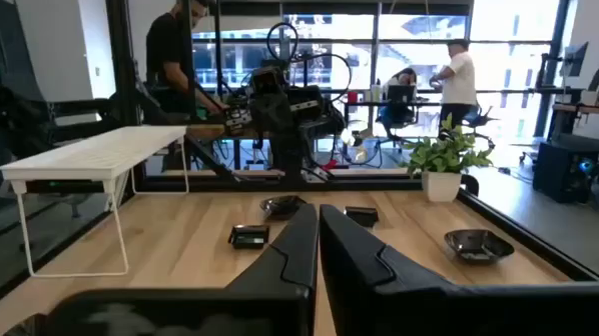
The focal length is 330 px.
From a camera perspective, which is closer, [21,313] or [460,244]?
[21,313]

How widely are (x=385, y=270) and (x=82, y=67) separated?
349.6 cm

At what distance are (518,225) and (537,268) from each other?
0.388ft

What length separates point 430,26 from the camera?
4081 mm

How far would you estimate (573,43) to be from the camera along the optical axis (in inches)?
145.98

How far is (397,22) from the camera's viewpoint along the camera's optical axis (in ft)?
13.271

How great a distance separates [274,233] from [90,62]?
3.151 m

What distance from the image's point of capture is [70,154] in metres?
0.442

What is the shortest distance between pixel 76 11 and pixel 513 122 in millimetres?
5130

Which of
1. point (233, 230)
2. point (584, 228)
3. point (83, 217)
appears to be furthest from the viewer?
point (584, 228)

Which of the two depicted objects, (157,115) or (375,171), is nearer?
(157,115)

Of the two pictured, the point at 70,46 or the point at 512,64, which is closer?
the point at 70,46

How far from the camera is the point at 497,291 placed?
0.036m

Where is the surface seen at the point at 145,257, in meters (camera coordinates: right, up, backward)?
(-0.227, -0.132, -0.476)

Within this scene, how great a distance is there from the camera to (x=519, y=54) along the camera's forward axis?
13.675 ft

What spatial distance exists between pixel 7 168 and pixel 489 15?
195.30 inches

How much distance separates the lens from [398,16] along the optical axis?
4.023 meters

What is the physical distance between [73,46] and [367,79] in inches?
124.51

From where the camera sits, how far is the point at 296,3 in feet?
12.802

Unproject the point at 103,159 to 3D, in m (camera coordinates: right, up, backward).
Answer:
(-0.254, 0.011, -0.416)

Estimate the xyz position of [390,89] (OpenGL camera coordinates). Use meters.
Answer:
(1.136, 0.988, -4.100)

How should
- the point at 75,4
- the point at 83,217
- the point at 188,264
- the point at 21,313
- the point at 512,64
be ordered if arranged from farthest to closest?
the point at 512,64 → the point at 75,4 → the point at 83,217 → the point at 188,264 → the point at 21,313

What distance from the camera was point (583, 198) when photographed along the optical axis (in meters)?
2.992
